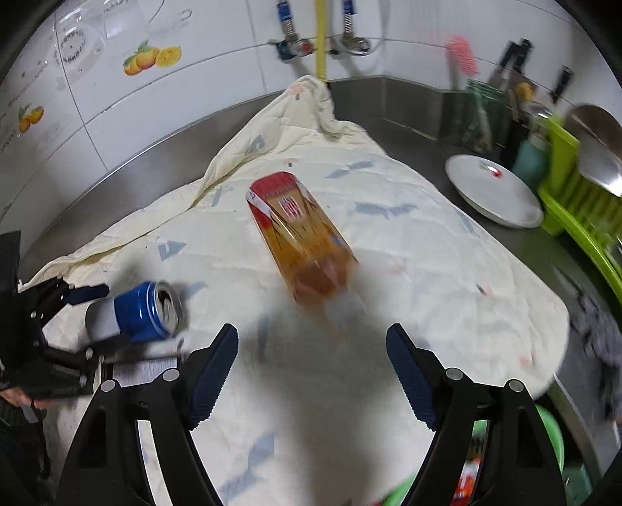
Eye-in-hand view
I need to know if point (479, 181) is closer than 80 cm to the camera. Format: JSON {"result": true}
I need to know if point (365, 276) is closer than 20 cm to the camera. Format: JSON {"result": false}
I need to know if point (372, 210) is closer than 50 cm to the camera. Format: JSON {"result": true}
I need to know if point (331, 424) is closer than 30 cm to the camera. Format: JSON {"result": true}
